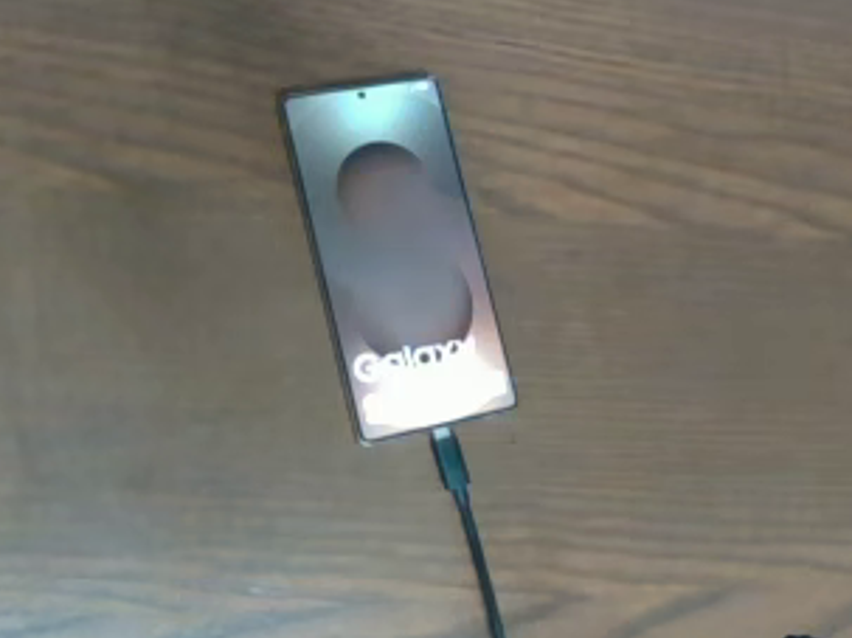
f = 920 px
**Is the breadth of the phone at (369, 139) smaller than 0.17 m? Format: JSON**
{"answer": true}

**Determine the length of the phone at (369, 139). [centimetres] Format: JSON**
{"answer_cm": 16.1}

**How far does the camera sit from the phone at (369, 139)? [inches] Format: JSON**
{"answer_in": 16.6}

